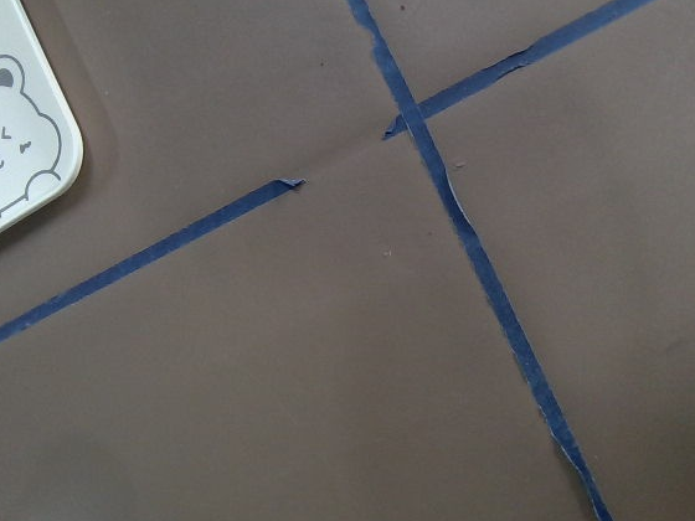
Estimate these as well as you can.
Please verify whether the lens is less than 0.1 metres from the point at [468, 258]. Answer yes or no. no
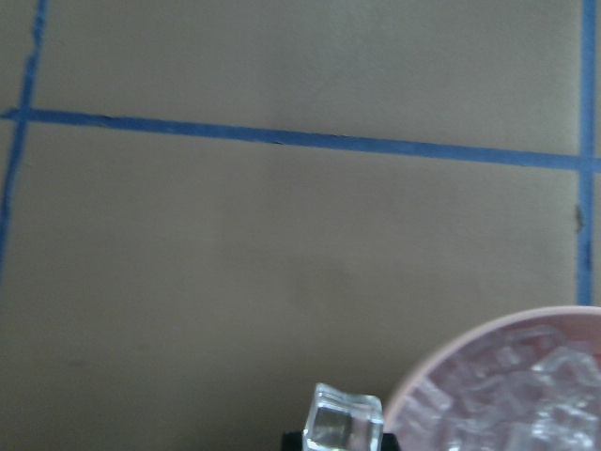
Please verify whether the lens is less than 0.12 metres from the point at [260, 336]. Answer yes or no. no
